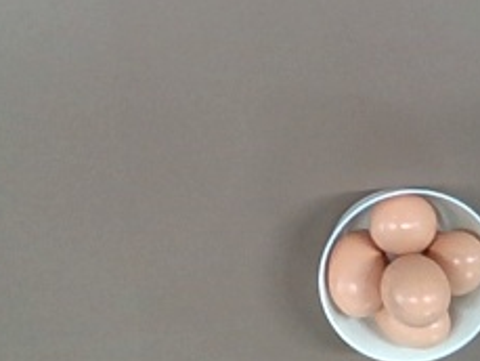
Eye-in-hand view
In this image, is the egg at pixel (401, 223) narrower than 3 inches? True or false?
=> True.
